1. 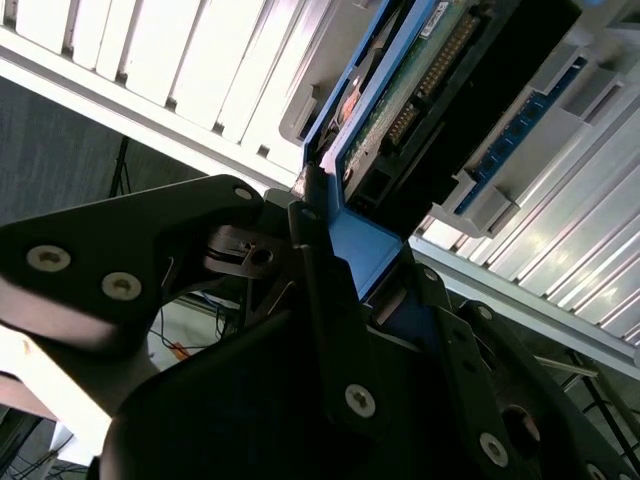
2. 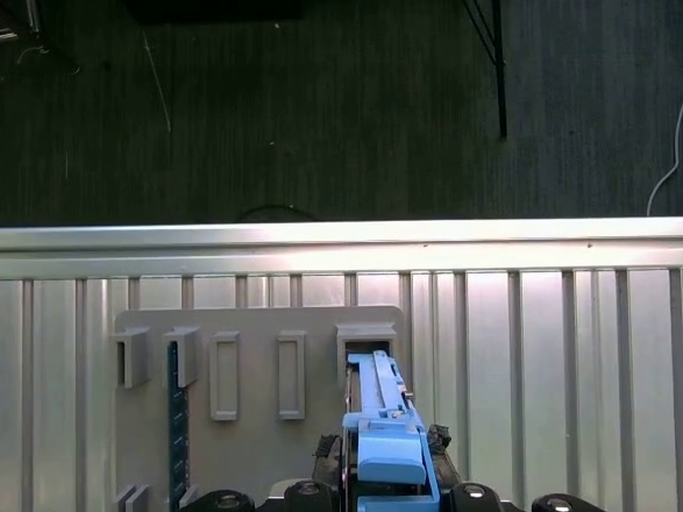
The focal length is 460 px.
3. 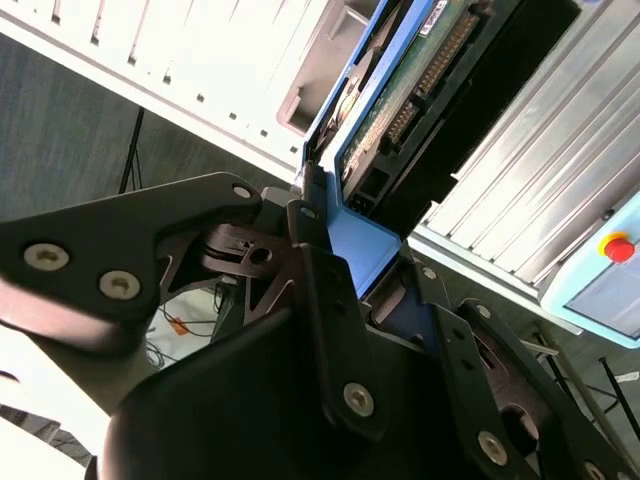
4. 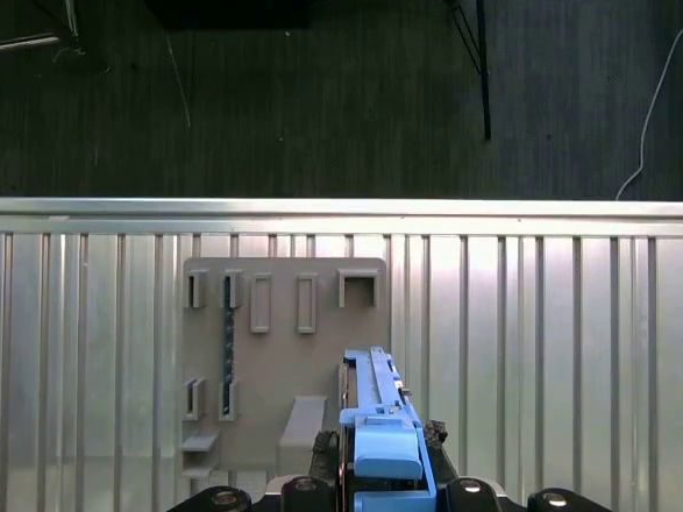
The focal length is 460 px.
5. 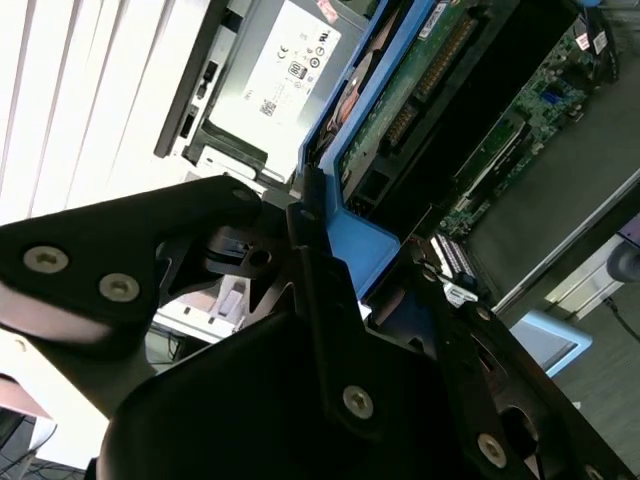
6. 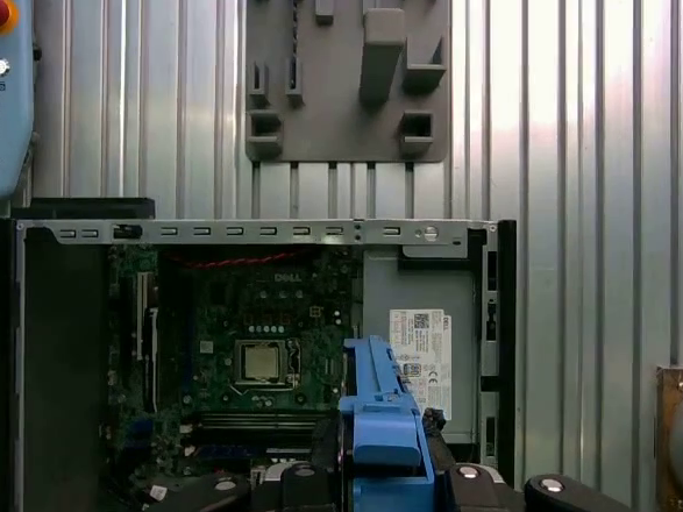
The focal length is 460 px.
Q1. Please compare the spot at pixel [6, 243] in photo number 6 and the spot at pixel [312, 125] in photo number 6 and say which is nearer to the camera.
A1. The spot at pixel [6, 243] in photo number 6, I think.

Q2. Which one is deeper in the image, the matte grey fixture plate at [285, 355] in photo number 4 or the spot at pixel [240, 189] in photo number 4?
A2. The spot at pixel [240, 189] in photo number 4 is further away.

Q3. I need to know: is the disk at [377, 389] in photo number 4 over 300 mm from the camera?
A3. no

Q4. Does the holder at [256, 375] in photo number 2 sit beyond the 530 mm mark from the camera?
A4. no

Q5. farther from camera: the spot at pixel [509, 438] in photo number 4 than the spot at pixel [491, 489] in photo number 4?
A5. yes

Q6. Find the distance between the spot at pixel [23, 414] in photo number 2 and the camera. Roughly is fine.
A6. 333 mm.

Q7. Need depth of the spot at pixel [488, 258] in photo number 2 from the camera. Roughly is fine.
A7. I'd say 333 mm.

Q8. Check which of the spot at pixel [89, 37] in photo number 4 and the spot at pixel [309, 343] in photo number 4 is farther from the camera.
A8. The spot at pixel [89, 37] in photo number 4 is the farther one.

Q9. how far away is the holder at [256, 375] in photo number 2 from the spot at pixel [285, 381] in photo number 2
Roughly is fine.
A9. Roughly 21 mm.

